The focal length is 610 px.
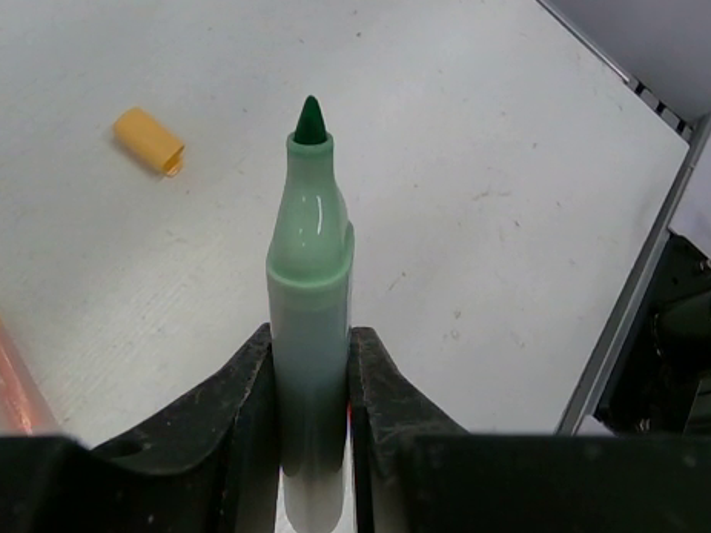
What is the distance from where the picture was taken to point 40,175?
34.9 cm

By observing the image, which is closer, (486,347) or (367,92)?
(486,347)

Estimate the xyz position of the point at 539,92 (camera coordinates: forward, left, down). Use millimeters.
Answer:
(542, -165, -155)

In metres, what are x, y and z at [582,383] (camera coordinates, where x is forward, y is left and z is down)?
(0.455, -0.171, 0.088)

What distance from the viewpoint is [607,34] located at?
0.63 meters

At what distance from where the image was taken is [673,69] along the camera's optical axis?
623 millimetres

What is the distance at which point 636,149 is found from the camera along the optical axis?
1.866ft

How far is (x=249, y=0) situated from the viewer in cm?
45.0

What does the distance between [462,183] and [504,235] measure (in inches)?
2.04

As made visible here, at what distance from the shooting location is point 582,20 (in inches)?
24.84

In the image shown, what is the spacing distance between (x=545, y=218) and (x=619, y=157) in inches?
4.81

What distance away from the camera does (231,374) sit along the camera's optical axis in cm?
10.6

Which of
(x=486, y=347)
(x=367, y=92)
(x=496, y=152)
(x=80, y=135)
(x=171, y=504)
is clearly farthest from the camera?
(x=496, y=152)

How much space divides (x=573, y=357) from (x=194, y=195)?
0.30 metres

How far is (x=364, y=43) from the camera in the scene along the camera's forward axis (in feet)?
1.58

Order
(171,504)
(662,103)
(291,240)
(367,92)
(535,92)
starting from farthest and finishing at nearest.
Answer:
(662,103)
(535,92)
(367,92)
(291,240)
(171,504)

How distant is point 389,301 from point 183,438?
337 mm

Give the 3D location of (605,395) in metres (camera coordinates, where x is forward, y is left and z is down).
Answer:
(0.449, -0.186, 0.096)

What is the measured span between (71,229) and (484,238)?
28.8 cm

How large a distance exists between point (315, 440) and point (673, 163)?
57.5cm

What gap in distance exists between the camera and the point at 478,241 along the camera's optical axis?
459mm

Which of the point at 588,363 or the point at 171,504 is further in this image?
the point at 588,363
